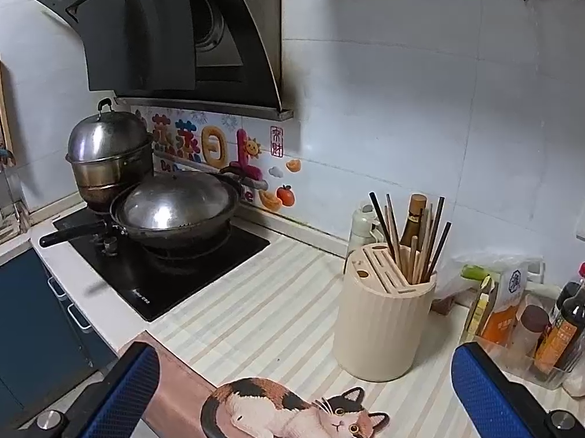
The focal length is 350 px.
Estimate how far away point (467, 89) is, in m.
0.557
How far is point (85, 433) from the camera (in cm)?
6.7
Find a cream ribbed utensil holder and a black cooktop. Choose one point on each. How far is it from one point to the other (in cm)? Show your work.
Cream ribbed utensil holder: pixel (382, 311), depth: about 49.8 cm
Black cooktop: pixel (151, 285), depth: about 78.3 cm
Gap across the image: about 47.7 cm
Depth gap = 78.3 - 49.8 = 28.5 cm
Distance = sqrt(gap across the image^2 + depth gap^2) = sqrt(47.7^2 + 28.5^2) = 55.6 cm
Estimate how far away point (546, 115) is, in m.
0.486
